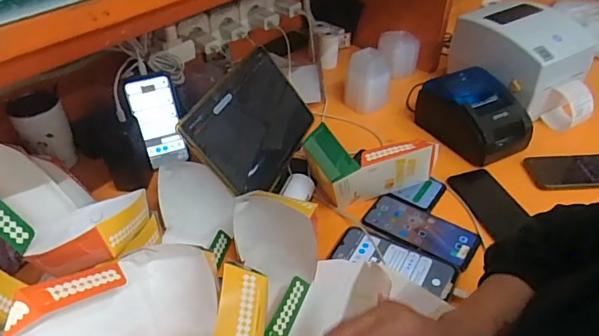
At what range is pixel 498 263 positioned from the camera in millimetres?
420

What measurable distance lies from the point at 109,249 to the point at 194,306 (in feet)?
0.395

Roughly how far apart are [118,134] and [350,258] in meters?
0.540

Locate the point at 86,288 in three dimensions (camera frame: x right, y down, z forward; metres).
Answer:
(-0.213, 0.121, 0.451)

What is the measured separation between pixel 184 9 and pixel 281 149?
372 mm

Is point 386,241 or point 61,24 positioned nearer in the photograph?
point 61,24

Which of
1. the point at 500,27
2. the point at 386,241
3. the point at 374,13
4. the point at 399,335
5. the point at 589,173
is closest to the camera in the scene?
the point at 399,335

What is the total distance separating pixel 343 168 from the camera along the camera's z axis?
655mm

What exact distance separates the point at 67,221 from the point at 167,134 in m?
0.249

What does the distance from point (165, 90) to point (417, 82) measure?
56.3 cm

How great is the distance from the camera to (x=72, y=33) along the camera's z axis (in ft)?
1.217

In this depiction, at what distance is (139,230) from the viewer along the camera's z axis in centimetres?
58.8

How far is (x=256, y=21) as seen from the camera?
3.279ft

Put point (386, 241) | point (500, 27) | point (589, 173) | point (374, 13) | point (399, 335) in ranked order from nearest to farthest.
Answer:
point (399, 335) < point (386, 241) < point (589, 173) < point (500, 27) < point (374, 13)

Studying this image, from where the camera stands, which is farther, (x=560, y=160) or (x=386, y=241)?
(x=560, y=160)

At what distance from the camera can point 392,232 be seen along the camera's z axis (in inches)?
26.84

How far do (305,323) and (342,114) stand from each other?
18.54 inches

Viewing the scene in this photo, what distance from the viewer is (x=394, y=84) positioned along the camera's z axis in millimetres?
1013

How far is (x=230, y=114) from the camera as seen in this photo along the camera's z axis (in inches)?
29.24

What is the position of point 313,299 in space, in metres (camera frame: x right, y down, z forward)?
(0.018, 0.174, 0.597)

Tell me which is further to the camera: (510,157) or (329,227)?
(510,157)

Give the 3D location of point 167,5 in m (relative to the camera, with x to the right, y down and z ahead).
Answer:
(-0.124, -0.153, 0.424)

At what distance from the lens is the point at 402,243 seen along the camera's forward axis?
2.177 ft
